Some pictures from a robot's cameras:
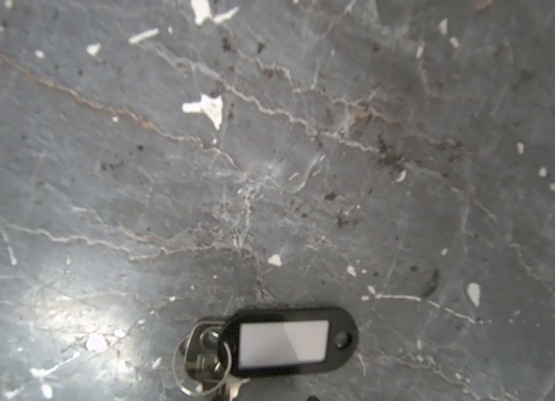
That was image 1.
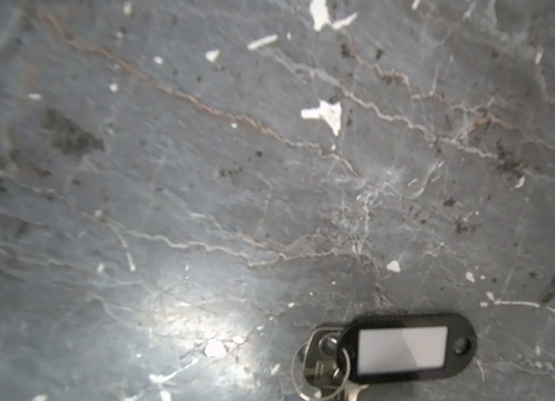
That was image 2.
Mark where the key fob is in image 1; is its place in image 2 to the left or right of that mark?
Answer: Right
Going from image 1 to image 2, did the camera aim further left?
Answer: Yes
